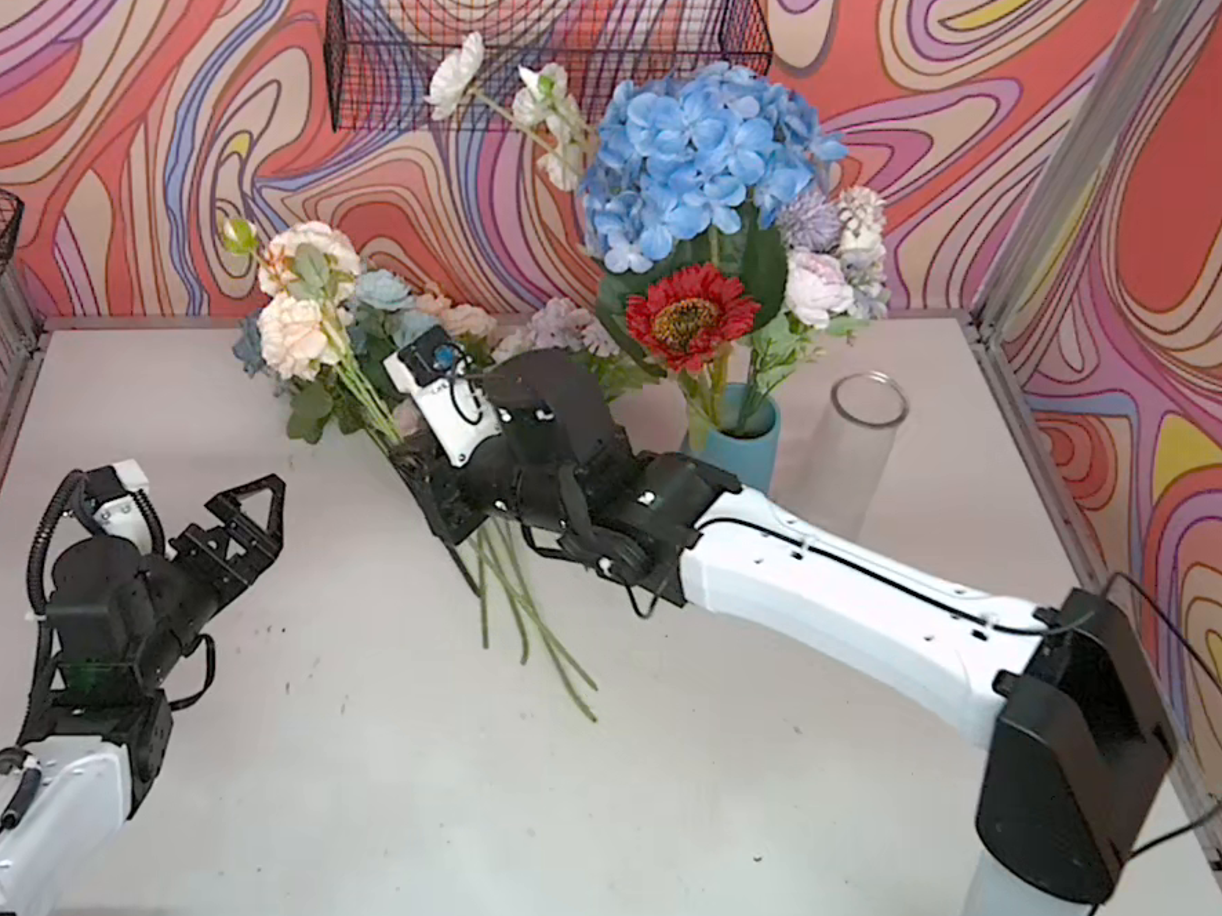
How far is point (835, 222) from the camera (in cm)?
82.6
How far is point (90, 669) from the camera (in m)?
0.659
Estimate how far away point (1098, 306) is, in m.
1.089
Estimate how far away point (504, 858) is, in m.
0.832
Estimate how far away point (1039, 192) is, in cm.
115.6
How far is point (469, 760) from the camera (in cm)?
89.1
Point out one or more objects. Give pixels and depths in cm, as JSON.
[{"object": "bright blue hydrangea stem", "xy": [688, 149], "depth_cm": 67.3}, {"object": "red gerbera flower stem", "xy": [691, 320], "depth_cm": 76.6}, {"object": "white poppy flower stem", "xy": [539, 108], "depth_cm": 80.6}]
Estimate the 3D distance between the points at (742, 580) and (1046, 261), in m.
0.875
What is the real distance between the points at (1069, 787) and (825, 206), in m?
0.512
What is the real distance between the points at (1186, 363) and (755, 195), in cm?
57.5
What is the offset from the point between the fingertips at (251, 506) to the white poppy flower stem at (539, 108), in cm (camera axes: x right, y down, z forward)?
24.1, -32.2, -5.1
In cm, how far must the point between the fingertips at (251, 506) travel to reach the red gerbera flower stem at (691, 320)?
39.4
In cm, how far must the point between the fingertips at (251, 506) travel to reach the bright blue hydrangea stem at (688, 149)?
45.5
